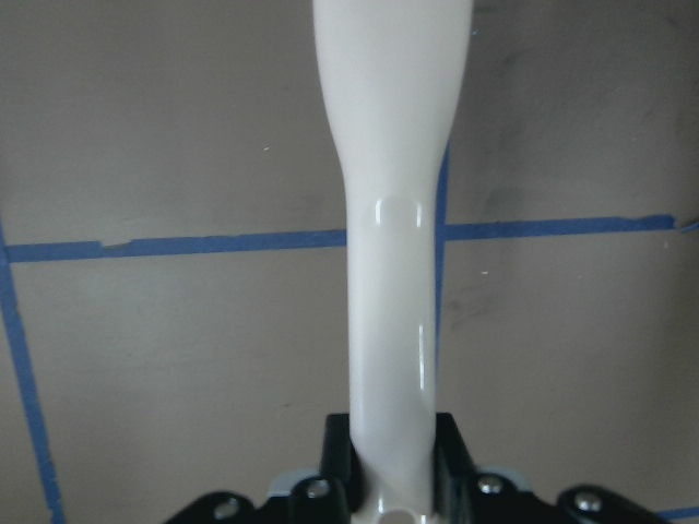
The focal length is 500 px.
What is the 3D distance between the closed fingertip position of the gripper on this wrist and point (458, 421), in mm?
202

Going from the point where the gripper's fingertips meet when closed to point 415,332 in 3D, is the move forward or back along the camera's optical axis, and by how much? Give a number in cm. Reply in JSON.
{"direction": "back", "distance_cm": 2.2}

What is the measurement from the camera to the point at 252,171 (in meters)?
0.276

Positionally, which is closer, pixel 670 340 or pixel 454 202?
pixel 454 202

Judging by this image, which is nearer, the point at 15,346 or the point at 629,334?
the point at 15,346

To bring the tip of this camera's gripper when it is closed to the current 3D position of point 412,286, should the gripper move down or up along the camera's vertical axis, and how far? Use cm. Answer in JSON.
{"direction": "up", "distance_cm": 5.3}

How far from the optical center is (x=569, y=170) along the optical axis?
29.8 centimetres

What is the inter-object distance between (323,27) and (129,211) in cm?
18.5

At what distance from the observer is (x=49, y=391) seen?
302 mm

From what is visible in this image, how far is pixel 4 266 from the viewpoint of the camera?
0.275 m

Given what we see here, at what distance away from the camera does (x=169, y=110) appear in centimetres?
26.1

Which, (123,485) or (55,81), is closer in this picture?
(55,81)

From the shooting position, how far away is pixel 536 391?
346 millimetres

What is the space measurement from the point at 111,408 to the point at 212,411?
6.0 centimetres

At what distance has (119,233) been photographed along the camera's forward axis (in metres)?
0.277

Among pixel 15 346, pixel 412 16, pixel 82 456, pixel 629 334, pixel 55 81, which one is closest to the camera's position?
pixel 412 16

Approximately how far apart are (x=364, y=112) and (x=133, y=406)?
0.262 metres

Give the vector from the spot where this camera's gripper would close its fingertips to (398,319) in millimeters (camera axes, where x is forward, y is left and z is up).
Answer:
(-24, -1, 44)

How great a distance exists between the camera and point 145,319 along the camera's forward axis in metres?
0.295

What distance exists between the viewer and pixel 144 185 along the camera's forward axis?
0.889ft

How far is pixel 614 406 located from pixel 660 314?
2.89 inches

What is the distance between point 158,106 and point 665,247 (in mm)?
315

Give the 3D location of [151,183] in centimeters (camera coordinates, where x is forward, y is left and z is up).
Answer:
(27.1, 11.0, 4.0)

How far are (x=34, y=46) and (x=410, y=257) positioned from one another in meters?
0.227

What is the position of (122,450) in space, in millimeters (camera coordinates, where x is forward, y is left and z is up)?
(321, 149, -122)

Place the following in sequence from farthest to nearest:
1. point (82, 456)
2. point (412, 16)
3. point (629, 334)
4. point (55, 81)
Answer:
point (629, 334) > point (82, 456) > point (55, 81) > point (412, 16)

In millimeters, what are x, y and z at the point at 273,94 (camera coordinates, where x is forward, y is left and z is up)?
(265, 43, 86)
